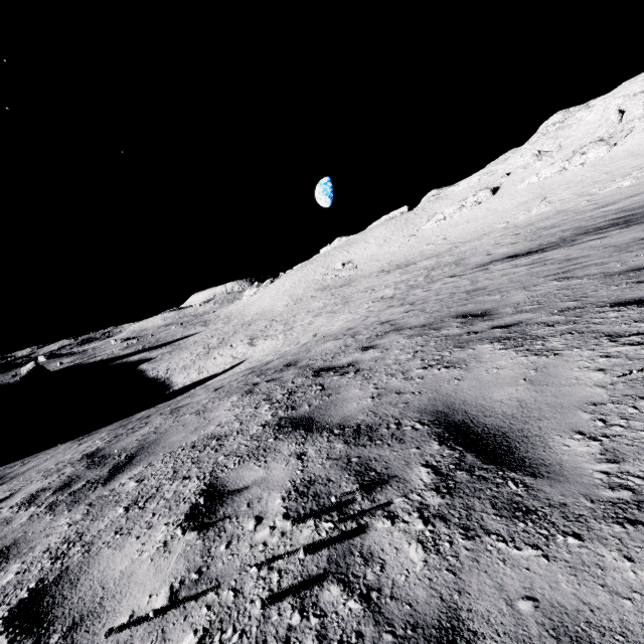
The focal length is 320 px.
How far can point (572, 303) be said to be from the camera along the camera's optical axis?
4.45 meters

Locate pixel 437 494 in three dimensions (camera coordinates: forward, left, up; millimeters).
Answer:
(1743, -624, -934)

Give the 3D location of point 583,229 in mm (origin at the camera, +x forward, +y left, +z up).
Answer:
(18000, -14597, 5147)

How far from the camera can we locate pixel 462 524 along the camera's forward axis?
4.93ft

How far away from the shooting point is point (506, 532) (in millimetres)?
1395

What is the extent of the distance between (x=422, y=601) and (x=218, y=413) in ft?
14.1

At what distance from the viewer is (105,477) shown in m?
3.85

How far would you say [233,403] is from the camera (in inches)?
211

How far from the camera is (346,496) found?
1958mm

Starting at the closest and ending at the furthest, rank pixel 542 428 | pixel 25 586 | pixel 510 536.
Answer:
pixel 510 536 < pixel 542 428 < pixel 25 586

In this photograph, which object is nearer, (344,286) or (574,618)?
(574,618)

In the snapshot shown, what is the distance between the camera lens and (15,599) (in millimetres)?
2045

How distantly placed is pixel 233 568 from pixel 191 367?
43567 millimetres

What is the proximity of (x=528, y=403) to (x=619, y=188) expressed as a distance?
133ft

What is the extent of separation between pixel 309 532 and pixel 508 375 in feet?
7.10

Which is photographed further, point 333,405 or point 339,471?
point 333,405

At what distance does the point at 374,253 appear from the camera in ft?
211

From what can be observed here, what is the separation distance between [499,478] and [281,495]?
1350 mm

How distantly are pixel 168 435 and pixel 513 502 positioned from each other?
15.1ft

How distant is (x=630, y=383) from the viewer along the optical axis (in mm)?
2158

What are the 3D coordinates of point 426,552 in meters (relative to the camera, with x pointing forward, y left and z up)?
(1.42, -0.46, -1.02)

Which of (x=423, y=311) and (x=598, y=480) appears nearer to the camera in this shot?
(x=598, y=480)

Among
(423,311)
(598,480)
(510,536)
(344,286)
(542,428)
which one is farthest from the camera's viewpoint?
(344,286)
